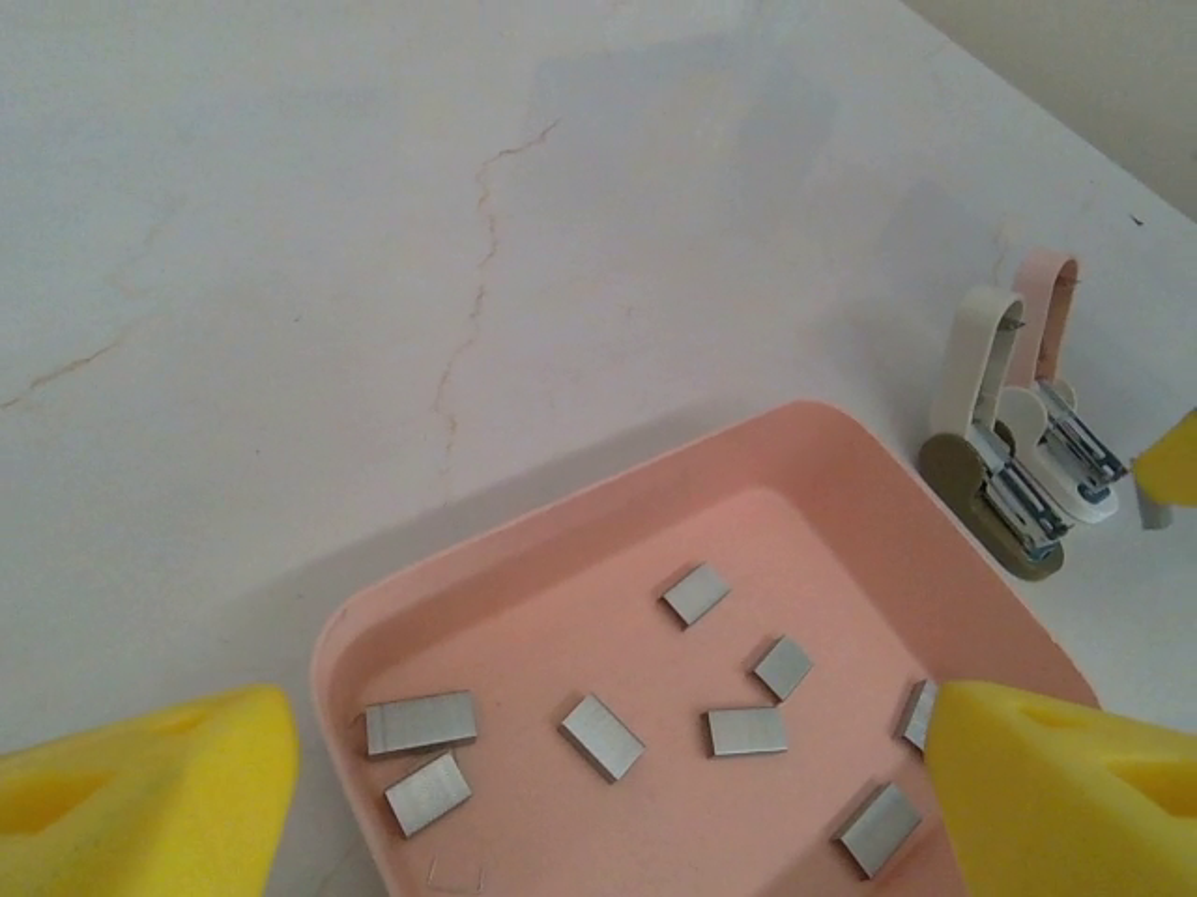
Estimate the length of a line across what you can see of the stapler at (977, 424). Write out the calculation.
Real span ≈ 9.8 cm
Endpoints: (955, 314), (1008, 568)
Apparent span = √((1008 - 955)² + (568 - 314)²) = 259 px
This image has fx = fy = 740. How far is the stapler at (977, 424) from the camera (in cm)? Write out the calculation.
Distance from the camera = focal length · real span / apparent span = 740 · 9.8 / 259 = 28.0 cm
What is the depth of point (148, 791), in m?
0.067
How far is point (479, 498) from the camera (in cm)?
23.4
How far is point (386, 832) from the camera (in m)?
0.173
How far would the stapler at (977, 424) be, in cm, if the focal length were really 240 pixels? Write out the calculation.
Distance from the camera = focal length · real span / apparent span = 240 · 9.8 / 259 = 9.1 cm
